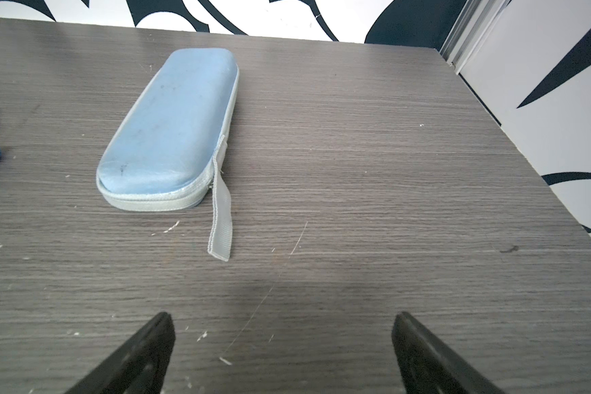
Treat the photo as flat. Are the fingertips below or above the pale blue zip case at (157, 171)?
Below
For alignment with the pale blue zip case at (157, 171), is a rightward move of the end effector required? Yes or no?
No
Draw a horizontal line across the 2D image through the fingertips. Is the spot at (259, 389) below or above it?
Below
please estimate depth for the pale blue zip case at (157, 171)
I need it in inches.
5.7
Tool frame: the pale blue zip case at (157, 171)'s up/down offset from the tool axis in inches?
up by 1.3
